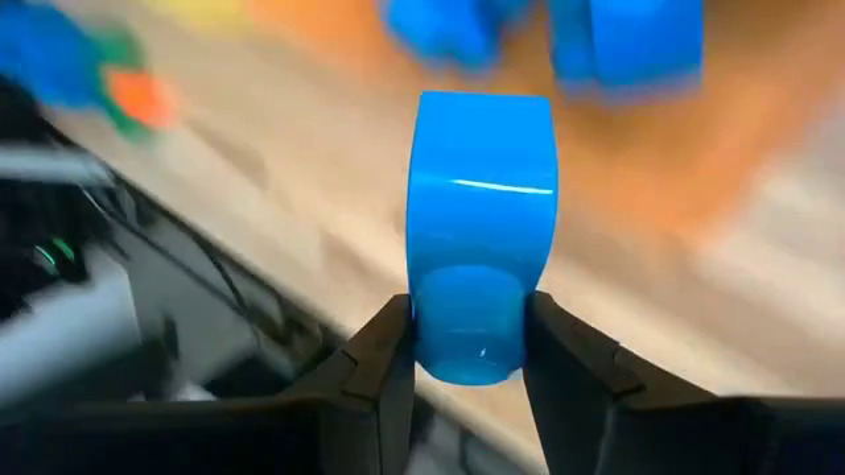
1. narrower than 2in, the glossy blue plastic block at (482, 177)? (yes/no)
yes
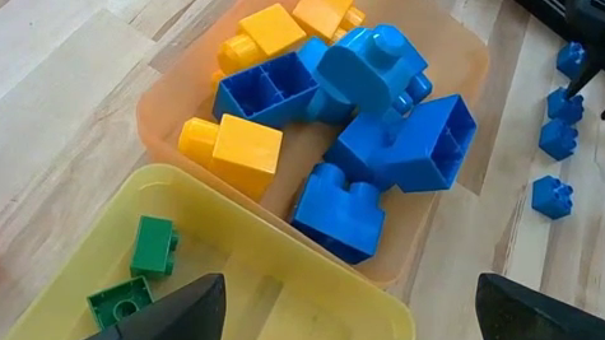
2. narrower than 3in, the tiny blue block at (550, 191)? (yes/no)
yes
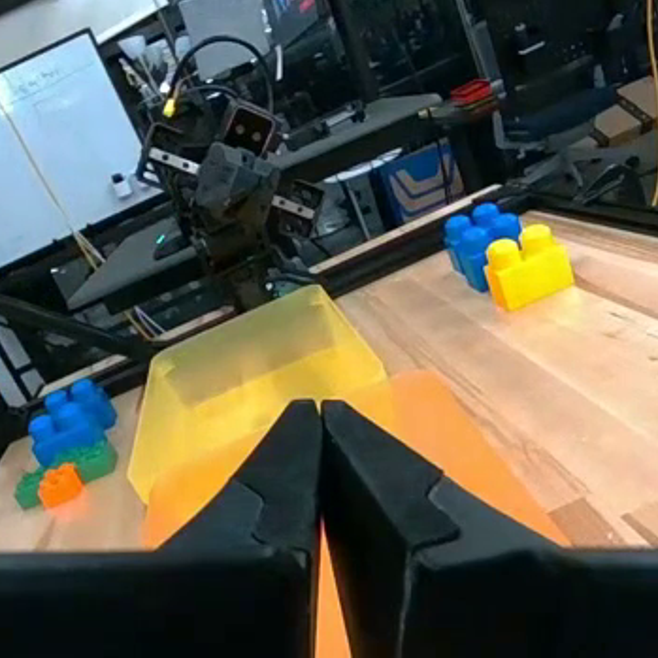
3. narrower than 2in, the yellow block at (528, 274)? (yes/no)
no
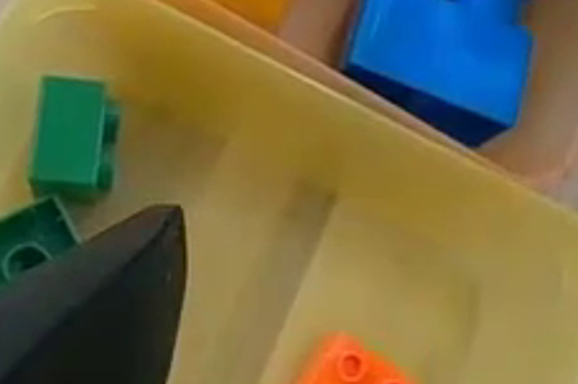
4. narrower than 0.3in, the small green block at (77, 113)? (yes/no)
no
